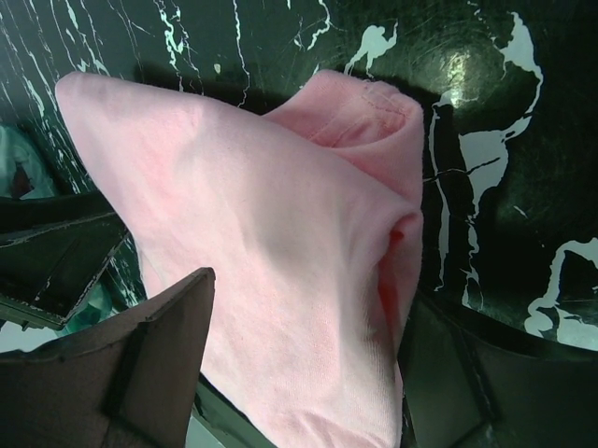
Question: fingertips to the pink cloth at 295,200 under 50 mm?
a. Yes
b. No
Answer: a

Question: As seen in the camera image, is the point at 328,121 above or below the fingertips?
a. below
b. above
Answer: b

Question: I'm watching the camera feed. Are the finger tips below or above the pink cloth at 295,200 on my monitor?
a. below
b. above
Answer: a

